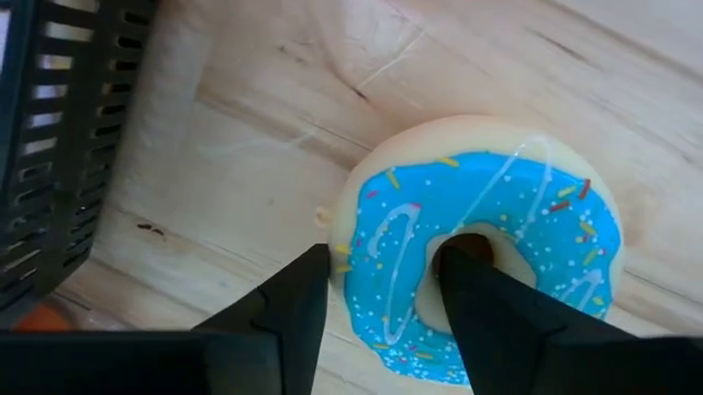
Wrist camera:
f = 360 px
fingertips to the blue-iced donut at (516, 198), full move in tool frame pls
Right: 28 millimeters / up: 27 millimeters / back: 17 millimeters

